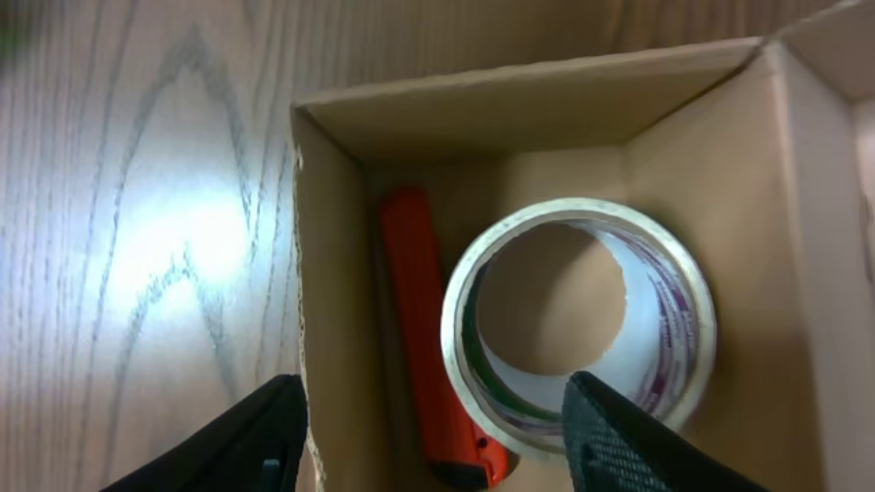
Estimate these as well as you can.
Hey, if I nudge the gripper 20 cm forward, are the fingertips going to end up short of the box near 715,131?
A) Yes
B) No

B

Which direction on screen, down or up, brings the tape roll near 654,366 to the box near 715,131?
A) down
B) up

B

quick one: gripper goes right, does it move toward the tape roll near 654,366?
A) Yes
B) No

A

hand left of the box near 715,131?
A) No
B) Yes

B

